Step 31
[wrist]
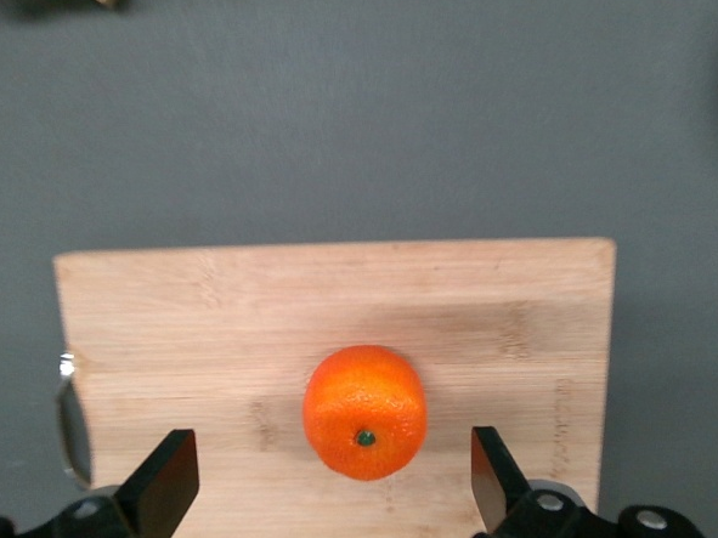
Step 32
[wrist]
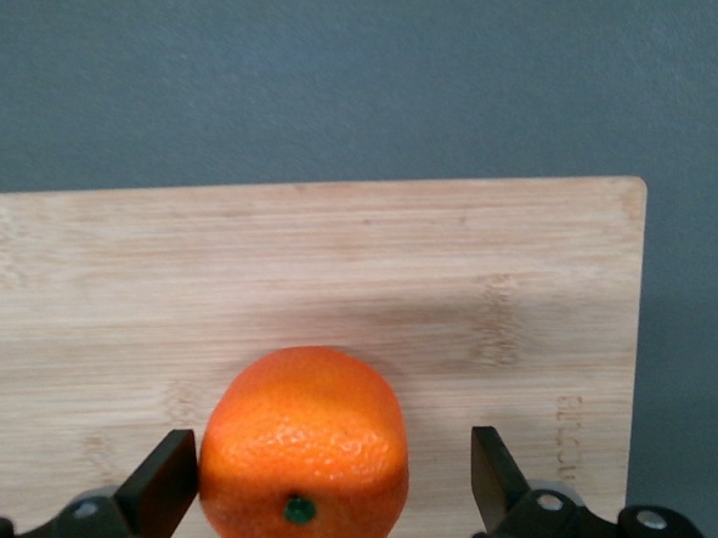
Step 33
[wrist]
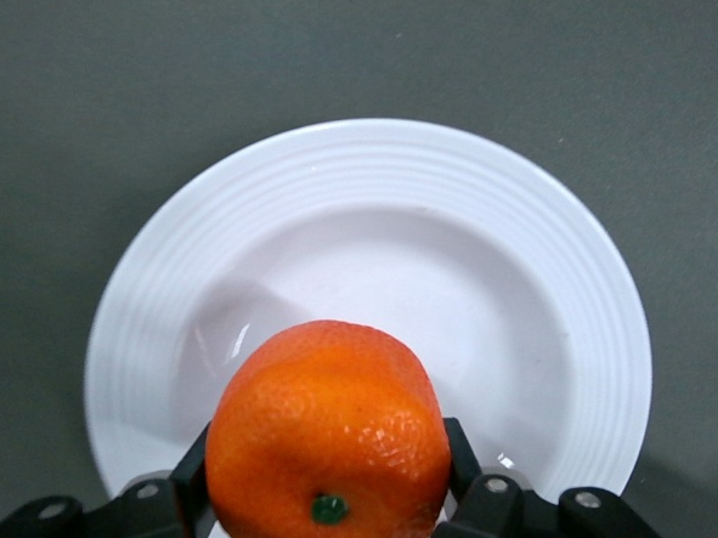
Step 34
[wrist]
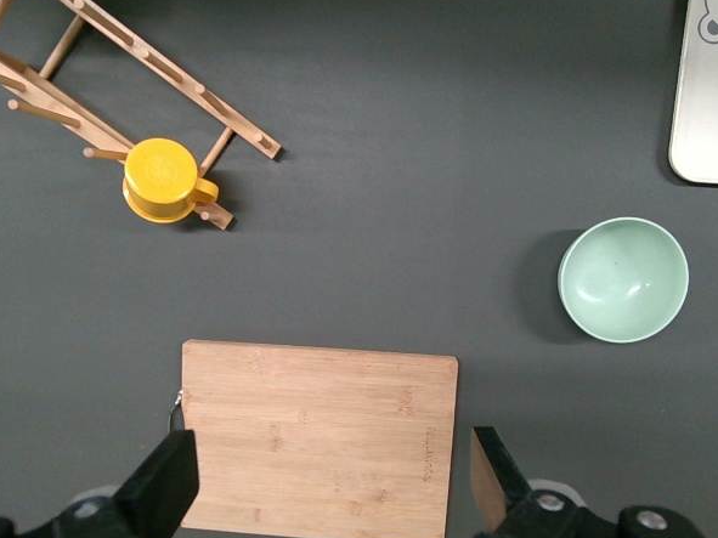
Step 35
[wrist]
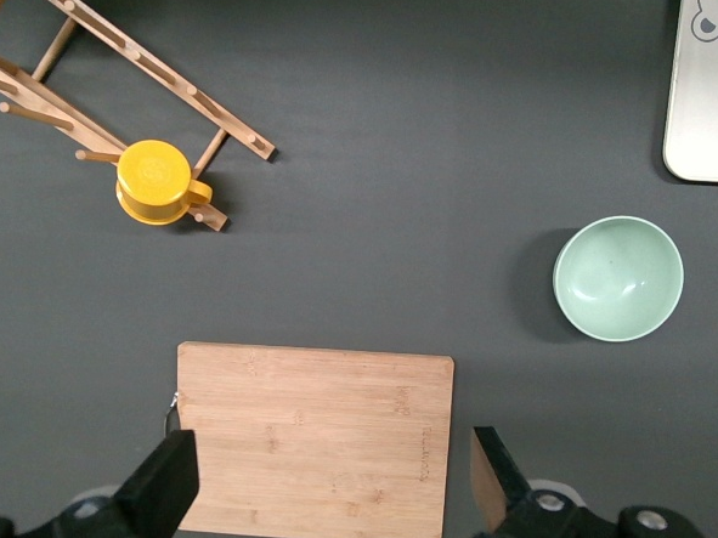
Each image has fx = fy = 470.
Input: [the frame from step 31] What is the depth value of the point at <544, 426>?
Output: 28.8 centimetres
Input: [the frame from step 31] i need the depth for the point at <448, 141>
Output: 27.7 centimetres
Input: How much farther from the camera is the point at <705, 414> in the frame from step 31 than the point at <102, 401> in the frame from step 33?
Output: 12.3 centimetres
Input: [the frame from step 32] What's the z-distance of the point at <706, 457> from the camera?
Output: 19.8 centimetres
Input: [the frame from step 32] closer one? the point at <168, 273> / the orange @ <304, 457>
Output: the orange @ <304, 457>
